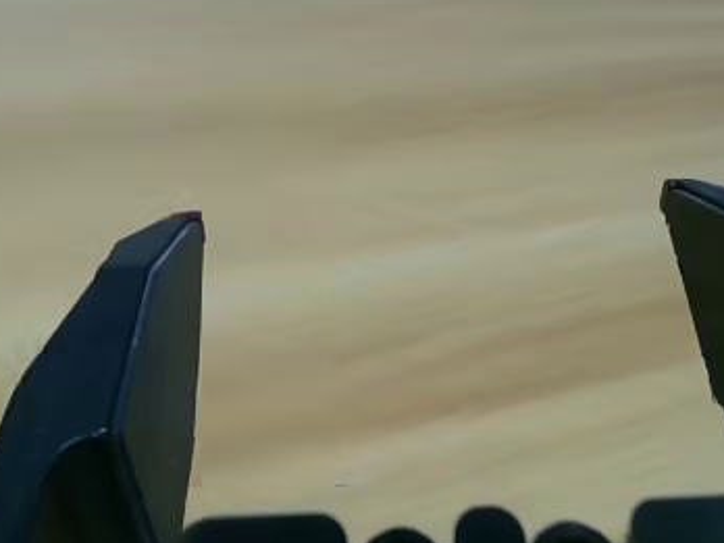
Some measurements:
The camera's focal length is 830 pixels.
which is deeper the spot at (452,57) or the spot at (38,541) spot at (452,57)
quick check: the spot at (519,173) or the spot at (548,84) closer to cam? spot at (519,173)
Which is closest to the camera between the spot at (350,315) and the spot at (271,425)? spot at (271,425)
If I'm looking through this camera, how far away is the spot at (429,286)? In mm, please. Digits only. 375
I'm wondering how far the spot at (548,84) is from the spot at (452,57). In mm, please. Digits only. 63
Now find how far the spot at (429,286) is from the spot at (271,425). In mm, please. Digits only. 105
How far would I have to move to get from the spot at (519,173) to the spot at (350,315) in a straight line? In mm, please. Digits only. 147
